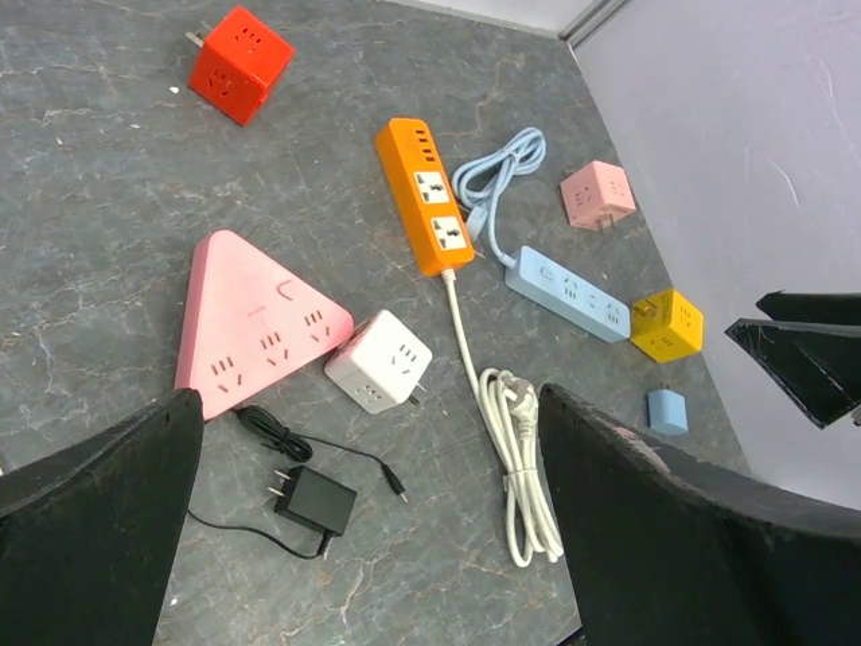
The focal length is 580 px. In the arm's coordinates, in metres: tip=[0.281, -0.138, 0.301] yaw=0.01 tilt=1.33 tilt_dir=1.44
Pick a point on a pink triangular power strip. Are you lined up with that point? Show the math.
Pink triangular power strip: pixel (264, 323)
Spot straight below the gripper: (152, 509)
Gap right in the picture ≈ 0.053 m
Gap up in the picture ≈ 0.128 m
Picture right, in the arm's axes = (cos(yaw), sin(yaw)) = (cos(0.01), sin(0.01)) = (1.000, 0.010)
Picture up, in the arm's axes = (-sin(yaw), cos(yaw)) = (-0.010, 1.000)
Move = gap right · picture right + gap up · picture up = 0.053 · (1.000, 0.010) + 0.128 · (-0.010, 1.000) = (0.052, 0.129) m
Goal = tip + move = (0.281, -0.138) + (0.052, 0.129) = (0.333, -0.009) m
Length of the move = √(0.052² + 0.129²) = 0.139 m
Lined up (within 0.02 m)? 0.139 ≥ 0.02, so no
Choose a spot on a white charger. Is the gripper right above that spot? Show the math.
White charger: pixel (380, 362)
Spot straight below the gripper: (152, 509)
Gap right in the picture ≈ 0.141 m
Gap up in the picture ≈ 0.109 m
Picture right, in the arm's axes = (cos(yaw), sin(yaw)) = (cos(0.01), sin(0.01)) = (1.000, 0.010)
Picture up, in the arm's axes = (-sin(yaw), cos(yaw)) = (-0.010, 1.000)
Move = gap right · picture right + gap up · picture up = 0.141 · (1.000, 0.010) + 0.109 · (-0.010, 1.000) = (0.140, 0.110) m
Goal = tip + move = (0.281, -0.138) + (0.140, 0.110) = (0.421, -0.028) m
Length of the move = √(0.140² + 0.110²) = 0.178 m
Lined up (within 0.02 m)? 0.178 ≥ 0.02, so no
